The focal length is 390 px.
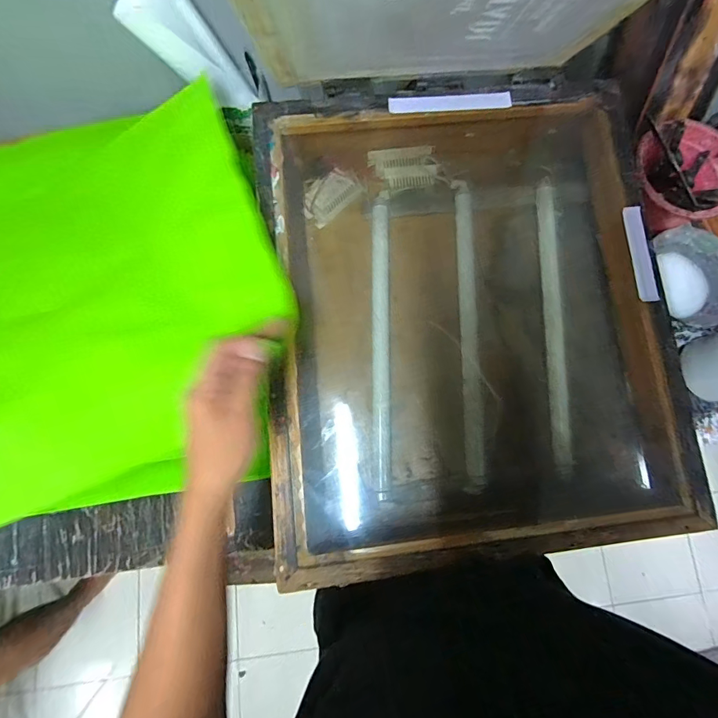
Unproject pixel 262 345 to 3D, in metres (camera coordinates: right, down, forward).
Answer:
(-0.082, -0.012, 0.352)

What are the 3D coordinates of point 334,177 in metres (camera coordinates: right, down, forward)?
(-0.035, -0.285, 0.614)

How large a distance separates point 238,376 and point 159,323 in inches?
9.35

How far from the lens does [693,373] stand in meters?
0.550

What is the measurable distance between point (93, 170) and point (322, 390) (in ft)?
1.364

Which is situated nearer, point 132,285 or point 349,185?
point 132,285

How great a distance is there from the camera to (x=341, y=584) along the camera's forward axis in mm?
432

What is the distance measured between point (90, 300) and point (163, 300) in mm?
82

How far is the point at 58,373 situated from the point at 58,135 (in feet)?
1.104

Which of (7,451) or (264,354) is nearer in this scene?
(264,354)

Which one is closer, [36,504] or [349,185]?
[36,504]

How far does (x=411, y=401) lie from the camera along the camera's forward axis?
0.577m

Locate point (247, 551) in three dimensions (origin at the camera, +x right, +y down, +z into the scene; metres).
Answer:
(-0.158, 0.280, 0.596)

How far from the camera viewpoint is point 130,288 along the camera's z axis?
51.7 cm

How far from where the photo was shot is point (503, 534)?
0.436 m

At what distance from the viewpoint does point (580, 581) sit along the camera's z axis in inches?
50.00

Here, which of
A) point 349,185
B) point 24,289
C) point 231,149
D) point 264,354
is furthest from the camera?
point 349,185

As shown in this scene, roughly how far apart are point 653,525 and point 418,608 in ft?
0.925

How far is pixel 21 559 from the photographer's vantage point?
610 millimetres

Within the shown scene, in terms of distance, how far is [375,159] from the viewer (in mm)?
612

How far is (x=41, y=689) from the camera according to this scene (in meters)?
1.405

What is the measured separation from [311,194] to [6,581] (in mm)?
704

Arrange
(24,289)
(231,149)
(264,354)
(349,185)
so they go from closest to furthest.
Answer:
(264,354) → (231,149) → (24,289) → (349,185)
